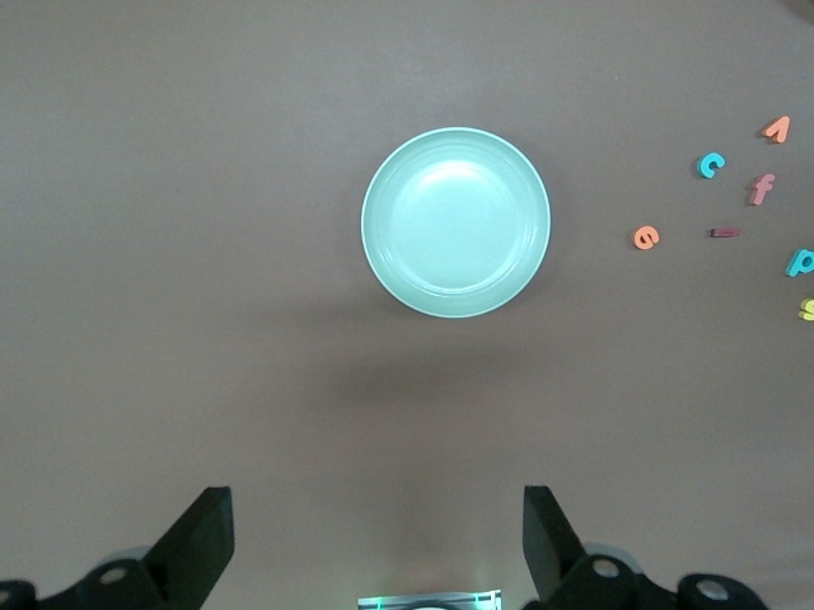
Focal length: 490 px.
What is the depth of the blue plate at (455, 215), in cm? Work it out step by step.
True size ≈ 19.7 cm
Edges: (455, 127), (455, 317)
Size in the image = 317 - 127 = 190 px
Depth = focal length * true size / size in the image = 490 * 19.7 / 190 = 50.8 cm
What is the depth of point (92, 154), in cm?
51.9
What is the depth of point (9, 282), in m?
0.553
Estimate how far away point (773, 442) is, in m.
0.604
